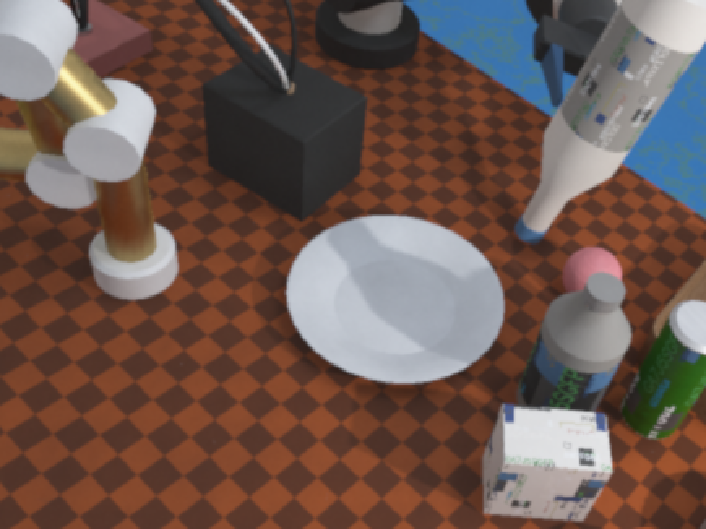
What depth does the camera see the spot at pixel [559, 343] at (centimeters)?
62.4 cm

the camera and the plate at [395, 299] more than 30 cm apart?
yes

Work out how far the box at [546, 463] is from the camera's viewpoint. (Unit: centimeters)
58.5 cm

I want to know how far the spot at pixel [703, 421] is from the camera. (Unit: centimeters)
71.3 cm

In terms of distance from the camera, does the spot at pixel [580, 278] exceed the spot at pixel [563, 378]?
yes

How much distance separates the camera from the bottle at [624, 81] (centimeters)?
66.9 cm

